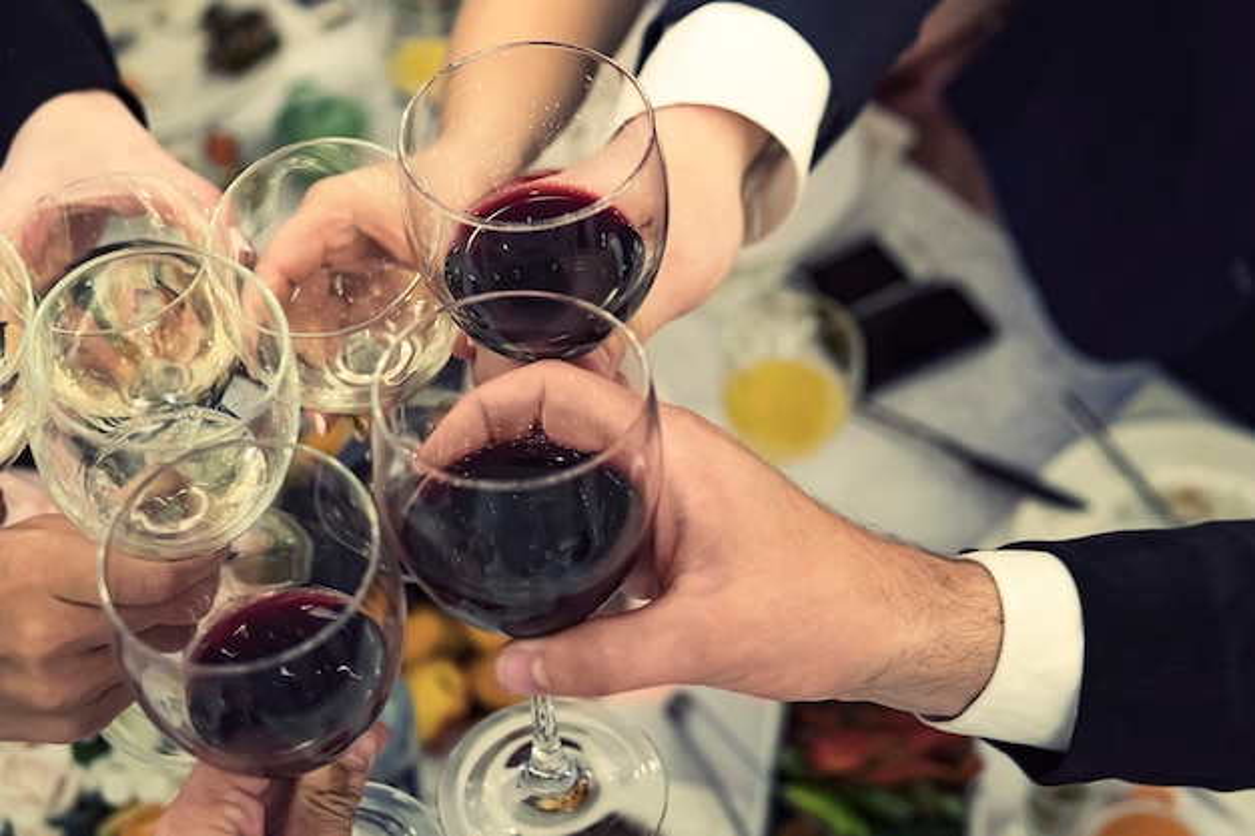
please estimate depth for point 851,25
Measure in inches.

38.1 inches

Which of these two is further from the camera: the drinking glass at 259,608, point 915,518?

Point 915,518

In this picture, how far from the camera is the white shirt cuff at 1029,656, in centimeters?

81.7 centimeters

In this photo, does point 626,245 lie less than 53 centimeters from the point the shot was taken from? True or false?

False

